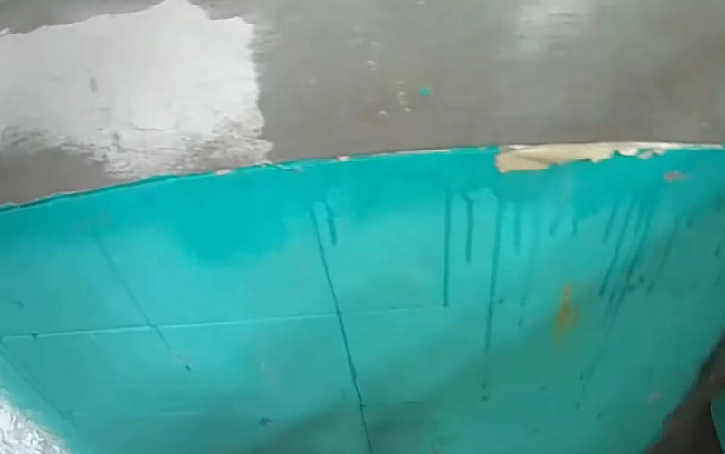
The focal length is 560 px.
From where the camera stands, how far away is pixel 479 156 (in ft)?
1.46

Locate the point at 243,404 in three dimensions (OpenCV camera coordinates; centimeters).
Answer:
(-17.0, 24.5, 74.3)

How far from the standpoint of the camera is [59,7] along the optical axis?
334 millimetres

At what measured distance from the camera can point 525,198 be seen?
475 mm

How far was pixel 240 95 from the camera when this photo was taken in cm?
40.3

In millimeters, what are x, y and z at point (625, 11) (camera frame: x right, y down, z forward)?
(182, -161, 347)

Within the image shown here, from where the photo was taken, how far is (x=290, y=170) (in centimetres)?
45.4

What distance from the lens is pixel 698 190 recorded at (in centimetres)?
45.9

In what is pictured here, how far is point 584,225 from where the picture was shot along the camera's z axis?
0.49 m

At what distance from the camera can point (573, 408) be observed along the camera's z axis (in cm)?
74.1

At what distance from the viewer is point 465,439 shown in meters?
0.82
